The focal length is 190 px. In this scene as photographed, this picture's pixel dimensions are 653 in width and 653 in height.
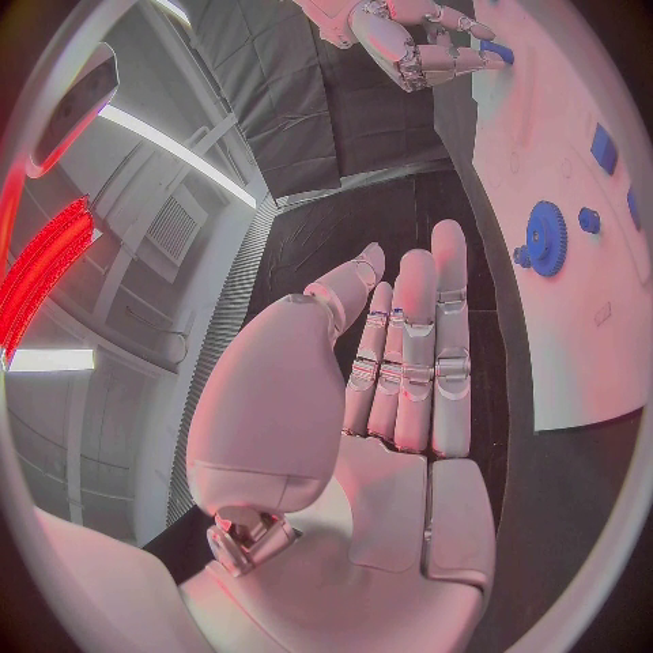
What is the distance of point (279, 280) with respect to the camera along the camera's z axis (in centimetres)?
104.9

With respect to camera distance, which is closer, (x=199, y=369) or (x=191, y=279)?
(x=199, y=369)

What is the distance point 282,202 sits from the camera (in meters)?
1.438

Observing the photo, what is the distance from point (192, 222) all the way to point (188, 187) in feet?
1.229

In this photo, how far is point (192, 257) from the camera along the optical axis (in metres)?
1.521

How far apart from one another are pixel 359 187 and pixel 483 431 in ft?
4.130

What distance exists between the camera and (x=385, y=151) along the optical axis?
96.1cm

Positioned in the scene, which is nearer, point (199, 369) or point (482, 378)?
point (482, 378)

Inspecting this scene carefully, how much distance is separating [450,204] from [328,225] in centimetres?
71.0

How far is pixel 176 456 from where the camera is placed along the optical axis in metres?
0.944

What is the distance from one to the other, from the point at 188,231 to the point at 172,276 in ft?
1.299

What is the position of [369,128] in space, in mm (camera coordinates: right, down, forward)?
(235, -967, 860)

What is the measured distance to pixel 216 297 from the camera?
1.286 metres

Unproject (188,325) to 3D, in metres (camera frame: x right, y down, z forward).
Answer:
(-1.178, -0.016, 1.274)

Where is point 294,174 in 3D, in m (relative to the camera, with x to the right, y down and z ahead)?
(-0.252, -0.865, 1.122)

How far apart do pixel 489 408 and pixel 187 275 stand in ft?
7.533

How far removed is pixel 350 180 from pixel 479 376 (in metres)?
1.244

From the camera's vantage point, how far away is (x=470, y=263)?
64.9 cm

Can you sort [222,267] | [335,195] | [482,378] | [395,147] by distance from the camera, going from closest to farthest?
[482,378], [395,147], [335,195], [222,267]

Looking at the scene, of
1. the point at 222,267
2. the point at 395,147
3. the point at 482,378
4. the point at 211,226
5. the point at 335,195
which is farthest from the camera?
the point at 211,226

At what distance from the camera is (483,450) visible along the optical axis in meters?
0.449

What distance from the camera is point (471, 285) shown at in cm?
63.6

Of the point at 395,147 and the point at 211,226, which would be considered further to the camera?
the point at 211,226
